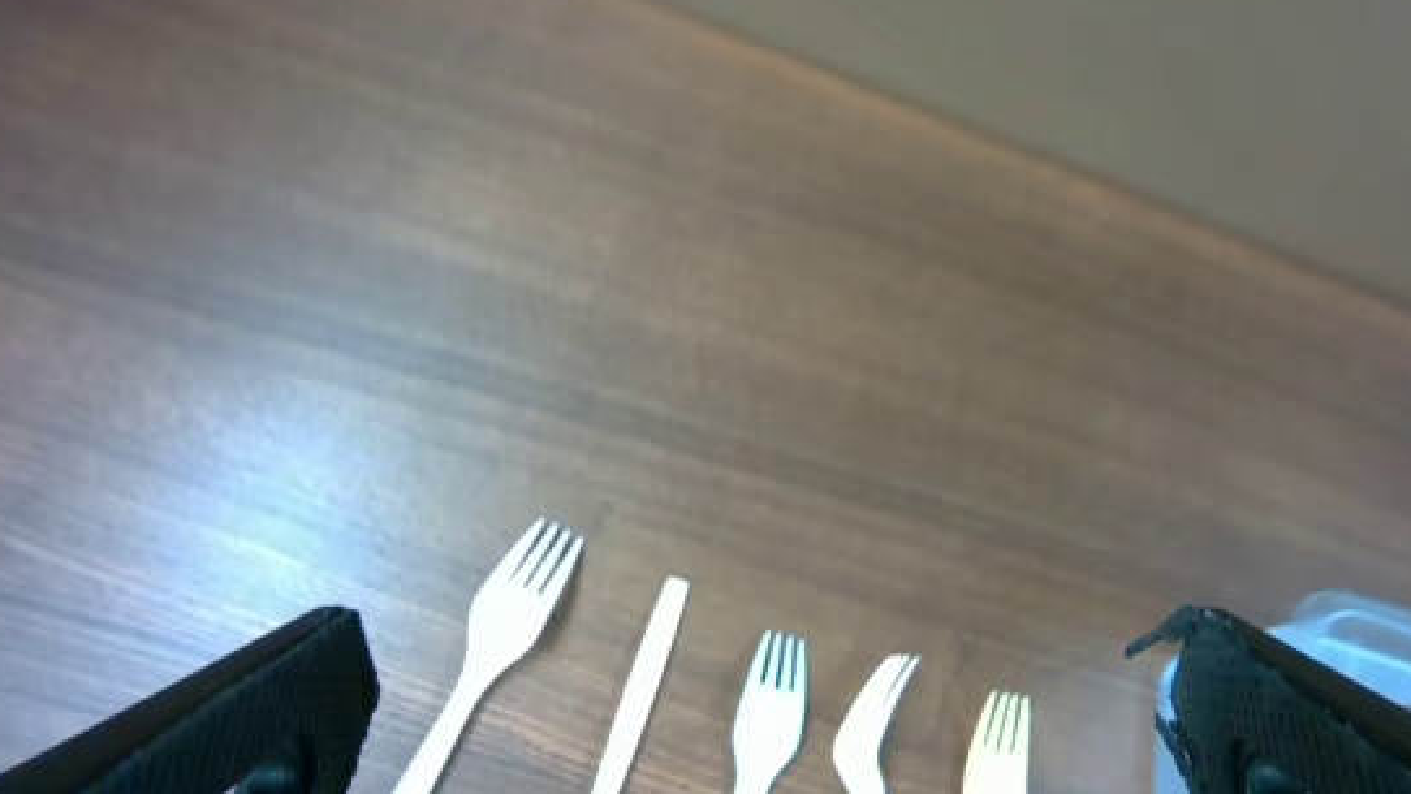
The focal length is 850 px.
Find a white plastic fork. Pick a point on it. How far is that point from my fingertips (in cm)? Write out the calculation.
Where the fingertips would meet: at (769, 650), depth ≈ 9.5 cm
White plastic fork: at (771, 696), depth ≈ 33.4 cm
Ahead = object depth - fingertip depth = 33.4 - 9.5 = 23.9 cm
Right of the fingertips ≈ -0.2 cm
Down from the fingertips ≈ 10.3 cm
Straight-line distance = √(ahead² + right² + down²) = √(23.9² + (-0.2)² + 10.3²) = 26.0 cm
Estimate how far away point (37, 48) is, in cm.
40.0
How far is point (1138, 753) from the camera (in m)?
0.36
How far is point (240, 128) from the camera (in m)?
0.40
